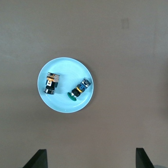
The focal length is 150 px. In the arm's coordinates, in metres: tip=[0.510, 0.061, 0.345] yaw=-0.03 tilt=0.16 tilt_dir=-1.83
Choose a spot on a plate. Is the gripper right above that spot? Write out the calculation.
Plate: pixel (64, 105)
Spot straight below the gripper: (102, 87)
Offset right in the image ≈ -0.135 m
Offset up in the image ≈ -0.060 m
Image right, in the arm's axes = (cos(yaw), sin(yaw)) = (cos(-0.03), sin(-0.03)) = (1.000, -0.030)
Image up, in the arm's axes = (-sin(yaw), cos(yaw)) = (0.030, 1.000)
Move = offset right · image right + offset up · image up = -0.135 · (1.000, -0.030) + (-0.060) · (0.030, 1.000) = (-0.137, -0.056) m
Goal = tip + move = (0.510, 0.061) + (-0.137, -0.056) = (0.373, 0.005) m
Length of the move = √((-0.137)² + (-0.056)²) = 0.148 m
Lined up (within 0.02 m)? 0.148 ≥ 0.02, so no
